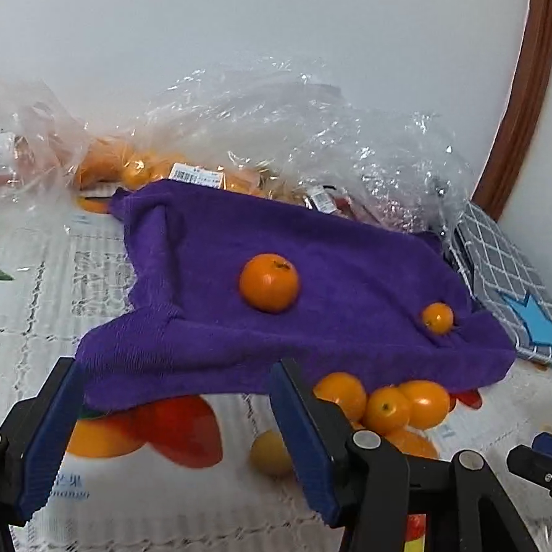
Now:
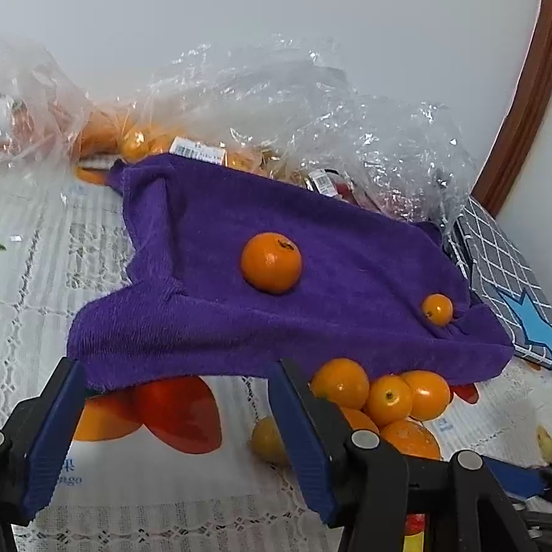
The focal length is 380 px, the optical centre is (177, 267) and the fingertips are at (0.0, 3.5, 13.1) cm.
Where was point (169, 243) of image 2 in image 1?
[169, 269]
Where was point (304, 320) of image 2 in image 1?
[302, 338]
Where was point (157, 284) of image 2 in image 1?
[157, 309]
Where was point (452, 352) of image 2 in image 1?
[452, 360]
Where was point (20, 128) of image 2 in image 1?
[22, 161]
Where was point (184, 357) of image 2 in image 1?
[186, 377]
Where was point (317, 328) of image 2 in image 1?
[315, 344]
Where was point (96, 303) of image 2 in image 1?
[99, 329]
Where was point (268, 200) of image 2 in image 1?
[266, 221]
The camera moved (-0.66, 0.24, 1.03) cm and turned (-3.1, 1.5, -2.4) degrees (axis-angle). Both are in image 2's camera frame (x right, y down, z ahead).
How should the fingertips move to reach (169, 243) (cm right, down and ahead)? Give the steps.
Same point in image 1: (169, 269)
Lens distortion: small
Without the rotation = (169, 269) rotated by (3.1, -1.5, 2.4) degrees = (159, 248)
Parallax in x = 159 - 169 = -10 px
Pixels from centre = 159 - 177 = -18 px
Depth = (focal length * move right - pixels from centre * move ahead) / parallax = (380 * (-0.66) - (-18) * 1.03) / (-10) = (-250.8 - (-18.54)) / (-10) = -232.26 / (-10) = 23.2 cm
Right of the camera = (x - centre x) * depth / focal length = (169 - 177) * 23.2 / 380 = -0.5 cm
Down from the camera = (y - centre y) * depth / focal length = (243 - 267) * 23.2 / 380 = -1.5 cm
Offset = (right, down, depth) - fingertips = (-0.5, -1.5, 23.2) - (0.0, 3.5, 13.1) = (-0.5, -5.0, 10.1) cm
Would closing now pinch that exact spot? no
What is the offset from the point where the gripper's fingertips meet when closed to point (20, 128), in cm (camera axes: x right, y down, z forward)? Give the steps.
Same point in image 1: (22, 161)
Lens distortion: too large to triangulate
Estimated depth ~ 28.6 cm
Right of the camera ~ -13.3 cm
Down from the camera ~ -11.8 cm
Offset = (right, down, depth) - fingertips = (-13.3, -11.8, 28.6) - (0.0, 3.5, 13.1) = (-13.3, -15.3, 15.5) cm
Would closing now pinch that exact spot? no
